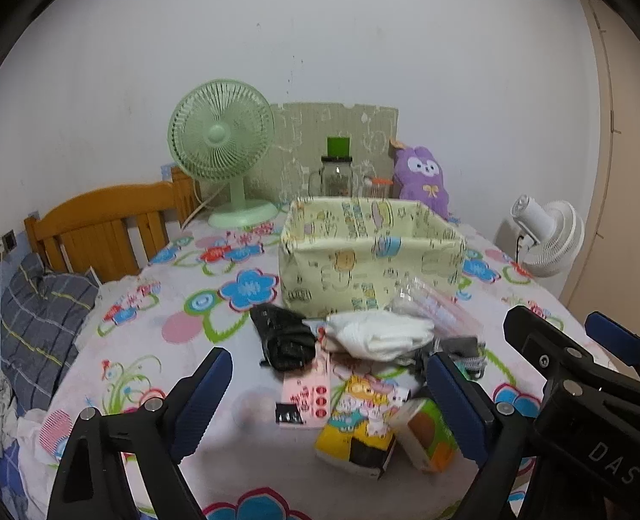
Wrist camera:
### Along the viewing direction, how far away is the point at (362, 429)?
The point at (362, 429) appears at a camera distance of 149 millimeters.

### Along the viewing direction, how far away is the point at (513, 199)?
The point at (513, 199) appears at a camera distance of 752 millimeters.

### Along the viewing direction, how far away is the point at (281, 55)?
The point at (281, 55) appears at a camera distance of 534 millimeters.

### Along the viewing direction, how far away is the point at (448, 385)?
The point at (448, 385) appears at a camera distance of 82 millimeters.

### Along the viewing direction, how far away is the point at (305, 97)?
The point at (305, 97) appears at a camera distance of 599 millimeters.

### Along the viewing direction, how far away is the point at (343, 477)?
The point at (343, 477) appears at a camera distance of 133 millimeters.

